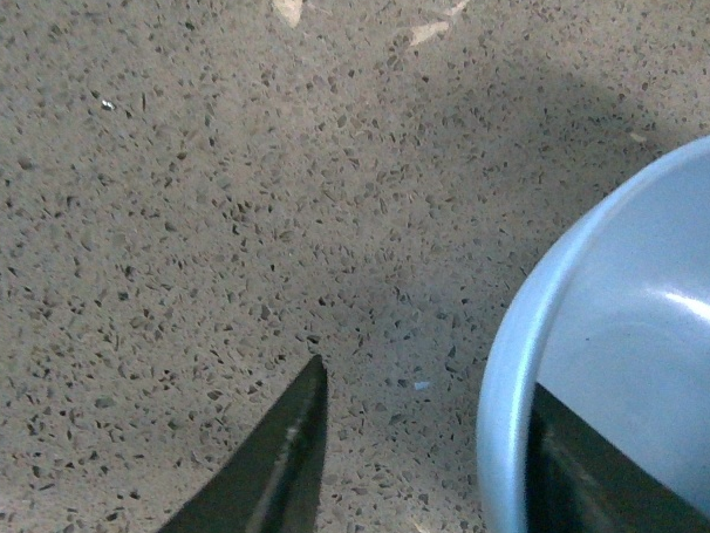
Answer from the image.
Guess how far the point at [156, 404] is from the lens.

The point at [156, 404] sits about 0.110 meters away.

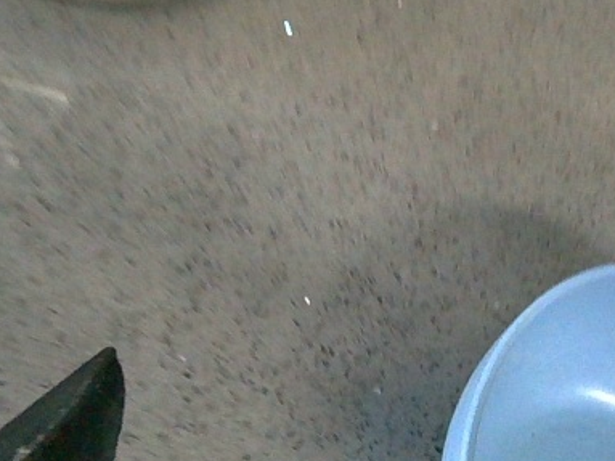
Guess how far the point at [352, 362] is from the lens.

The point at [352, 362] sits about 0.208 meters away.

